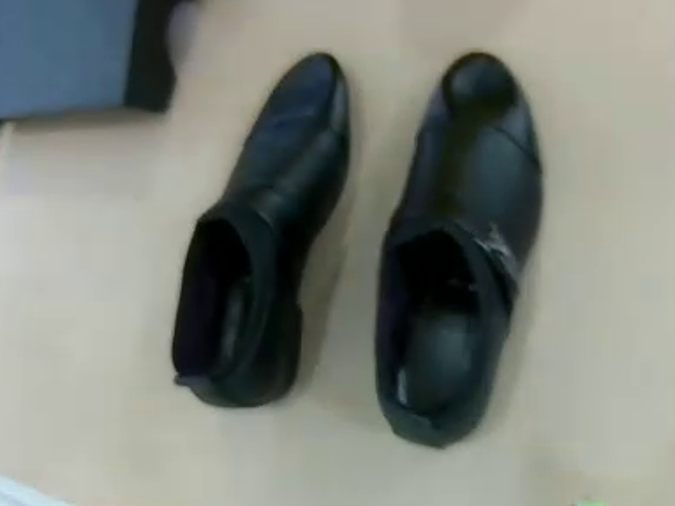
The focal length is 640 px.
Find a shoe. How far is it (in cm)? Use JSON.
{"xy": [462, 231], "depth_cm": 34.2}
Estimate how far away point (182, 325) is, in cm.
40.1
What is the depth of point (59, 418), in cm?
52.8
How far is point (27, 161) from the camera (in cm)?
56.8
